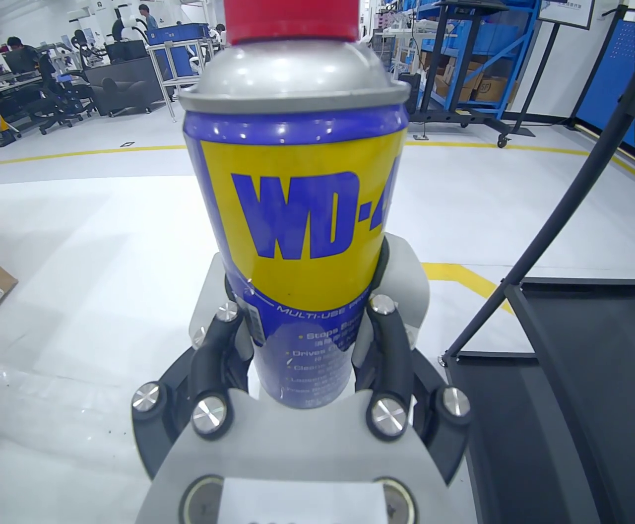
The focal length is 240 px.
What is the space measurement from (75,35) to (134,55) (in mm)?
1285

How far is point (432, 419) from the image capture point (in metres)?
0.065

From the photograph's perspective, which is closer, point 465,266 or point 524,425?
point 524,425

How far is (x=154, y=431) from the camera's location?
6.3 cm

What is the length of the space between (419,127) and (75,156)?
133.29 inches

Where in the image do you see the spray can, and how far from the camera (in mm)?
[293, 198], 58 mm

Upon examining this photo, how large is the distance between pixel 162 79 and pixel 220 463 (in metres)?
3.777

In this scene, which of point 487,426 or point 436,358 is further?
point 436,358

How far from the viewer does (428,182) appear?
4.931 feet

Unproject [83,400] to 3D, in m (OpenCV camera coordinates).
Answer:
(-0.167, 0.112, 0.164)

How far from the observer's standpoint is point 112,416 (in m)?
0.156

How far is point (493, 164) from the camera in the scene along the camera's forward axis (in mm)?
1647

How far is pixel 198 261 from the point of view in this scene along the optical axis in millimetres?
260

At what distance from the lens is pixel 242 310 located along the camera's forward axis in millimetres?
91

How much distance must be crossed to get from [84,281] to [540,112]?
362.5 centimetres

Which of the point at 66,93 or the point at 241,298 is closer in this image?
the point at 241,298

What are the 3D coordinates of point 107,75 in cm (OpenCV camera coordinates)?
(-262.1, -231.4, 290.3)

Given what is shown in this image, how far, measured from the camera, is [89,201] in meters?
0.367
